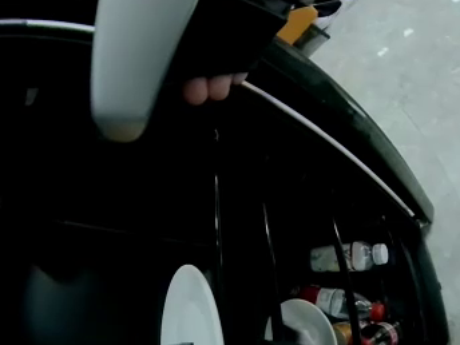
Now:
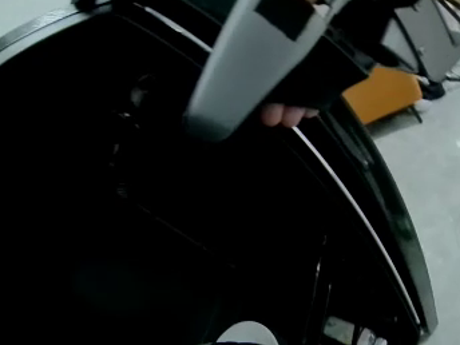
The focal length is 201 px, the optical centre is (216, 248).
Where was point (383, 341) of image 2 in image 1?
[381, 247]
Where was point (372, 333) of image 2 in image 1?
[365, 244]
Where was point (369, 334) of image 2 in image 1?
[362, 247]
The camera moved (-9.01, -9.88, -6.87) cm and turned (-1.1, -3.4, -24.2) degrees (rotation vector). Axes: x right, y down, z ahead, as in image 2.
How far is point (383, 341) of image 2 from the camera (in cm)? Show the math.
Same point in image 1: (381, 247)
Lens distortion: too large to triangulate
Depth ≈ 38.6 cm
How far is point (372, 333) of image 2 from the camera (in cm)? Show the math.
Same point in image 1: (365, 244)
Lens distortion: too large to triangulate
Depth ≈ 42.1 cm
